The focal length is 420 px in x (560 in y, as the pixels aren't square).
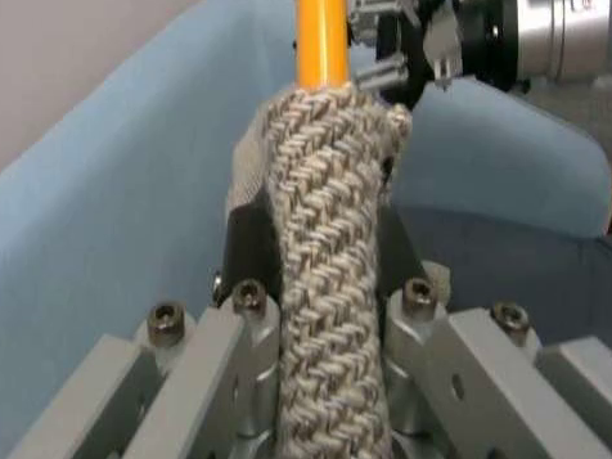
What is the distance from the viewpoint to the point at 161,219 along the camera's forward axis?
59.8cm

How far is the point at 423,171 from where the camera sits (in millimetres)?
753

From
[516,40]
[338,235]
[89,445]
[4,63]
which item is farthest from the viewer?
[4,63]

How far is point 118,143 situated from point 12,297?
0.625 ft

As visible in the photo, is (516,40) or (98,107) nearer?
(516,40)

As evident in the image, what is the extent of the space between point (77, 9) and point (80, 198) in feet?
0.827

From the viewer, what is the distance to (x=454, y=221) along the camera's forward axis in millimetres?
749

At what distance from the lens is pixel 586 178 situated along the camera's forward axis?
0.693m

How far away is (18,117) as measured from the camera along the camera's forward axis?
0.532m

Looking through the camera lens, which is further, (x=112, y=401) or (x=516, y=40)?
(x=516, y=40)

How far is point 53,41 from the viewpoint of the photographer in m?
0.559

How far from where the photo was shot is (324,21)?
0.391 ft

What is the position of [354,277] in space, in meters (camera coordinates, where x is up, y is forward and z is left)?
(-0.009, 0.104, -0.011)

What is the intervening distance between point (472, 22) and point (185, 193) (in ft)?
1.443

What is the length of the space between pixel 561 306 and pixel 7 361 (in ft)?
2.393

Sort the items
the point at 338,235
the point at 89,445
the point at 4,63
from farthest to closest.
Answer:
the point at 4,63, the point at 338,235, the point at 89,445

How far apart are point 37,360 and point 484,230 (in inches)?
26.61

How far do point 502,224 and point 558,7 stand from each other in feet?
1.416

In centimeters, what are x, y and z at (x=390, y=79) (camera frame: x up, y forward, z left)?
(10.1, 37.8, -7.4)

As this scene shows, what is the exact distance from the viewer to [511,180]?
0.715 m

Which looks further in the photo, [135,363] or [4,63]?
[4,63]

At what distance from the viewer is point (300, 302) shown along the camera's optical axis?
0.103 meters

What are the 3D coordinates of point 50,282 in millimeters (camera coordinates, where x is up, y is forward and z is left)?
(-46, 459, 297)
